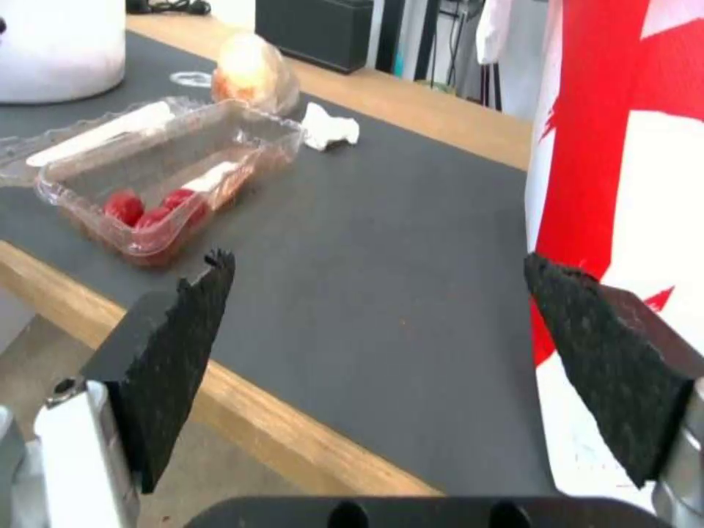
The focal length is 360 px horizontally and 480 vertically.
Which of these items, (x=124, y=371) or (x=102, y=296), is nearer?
(x=124, y=371)

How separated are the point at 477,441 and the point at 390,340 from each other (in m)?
0.070

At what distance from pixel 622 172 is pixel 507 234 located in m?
0.226

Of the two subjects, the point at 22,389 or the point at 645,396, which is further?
the point at 22,389

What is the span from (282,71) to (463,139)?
0.272 m

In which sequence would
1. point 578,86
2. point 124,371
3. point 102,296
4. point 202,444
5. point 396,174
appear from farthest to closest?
point 202,444, point 396,174, point 102,296, point 578,86, point 124,371

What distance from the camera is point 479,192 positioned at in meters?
0.419

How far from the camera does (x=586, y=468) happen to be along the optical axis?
6.52 inches

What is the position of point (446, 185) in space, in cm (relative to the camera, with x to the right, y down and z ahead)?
(10.8, -6.9, 41.4)

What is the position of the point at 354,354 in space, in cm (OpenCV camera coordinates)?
(0.0, 4.3, 22.8)

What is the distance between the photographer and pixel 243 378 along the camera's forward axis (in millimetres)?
203

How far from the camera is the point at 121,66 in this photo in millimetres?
427

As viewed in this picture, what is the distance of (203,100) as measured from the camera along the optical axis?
0.446 m

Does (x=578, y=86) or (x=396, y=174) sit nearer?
(x=578, y=86)

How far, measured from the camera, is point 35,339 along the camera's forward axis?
110.1 centimetres

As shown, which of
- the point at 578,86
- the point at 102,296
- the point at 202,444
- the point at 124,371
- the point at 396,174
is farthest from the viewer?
the point at 202,444

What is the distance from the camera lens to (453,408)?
0.705 feet

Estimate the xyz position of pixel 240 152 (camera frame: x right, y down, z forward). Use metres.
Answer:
(-0.116, -0.086, 0.366)

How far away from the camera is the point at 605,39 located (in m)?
0.156

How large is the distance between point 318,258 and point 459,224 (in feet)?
0.513

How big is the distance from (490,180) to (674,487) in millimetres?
405

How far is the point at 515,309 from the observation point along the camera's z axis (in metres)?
0.288

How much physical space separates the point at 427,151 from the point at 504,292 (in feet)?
0.717
